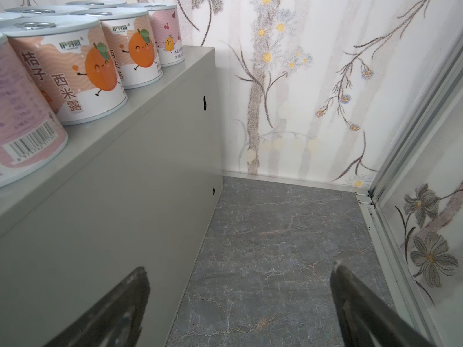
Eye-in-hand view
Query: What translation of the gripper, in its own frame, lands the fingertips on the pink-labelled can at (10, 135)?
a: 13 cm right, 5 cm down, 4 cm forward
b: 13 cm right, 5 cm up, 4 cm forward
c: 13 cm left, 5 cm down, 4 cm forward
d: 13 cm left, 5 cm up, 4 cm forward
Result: d
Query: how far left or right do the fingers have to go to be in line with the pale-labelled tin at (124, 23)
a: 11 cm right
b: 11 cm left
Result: b
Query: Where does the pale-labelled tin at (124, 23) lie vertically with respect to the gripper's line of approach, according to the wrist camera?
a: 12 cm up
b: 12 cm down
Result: a
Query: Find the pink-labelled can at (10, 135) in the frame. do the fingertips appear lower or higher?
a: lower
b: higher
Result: a
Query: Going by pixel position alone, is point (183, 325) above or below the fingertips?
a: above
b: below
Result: b
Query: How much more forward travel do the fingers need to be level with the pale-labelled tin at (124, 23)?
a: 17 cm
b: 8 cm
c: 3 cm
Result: a
